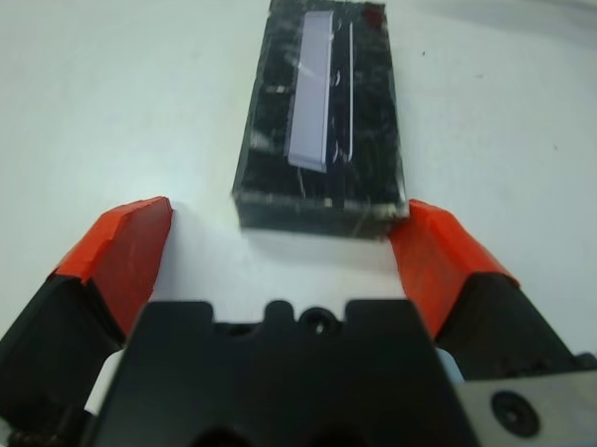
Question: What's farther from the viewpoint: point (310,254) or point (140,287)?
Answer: point (310,254)

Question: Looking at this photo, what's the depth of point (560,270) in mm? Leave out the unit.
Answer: 119

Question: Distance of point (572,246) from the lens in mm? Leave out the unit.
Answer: 124

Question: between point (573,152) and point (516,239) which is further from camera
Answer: point (573,152)

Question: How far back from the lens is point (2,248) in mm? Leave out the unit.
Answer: 104

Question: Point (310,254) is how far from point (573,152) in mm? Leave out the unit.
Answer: 138

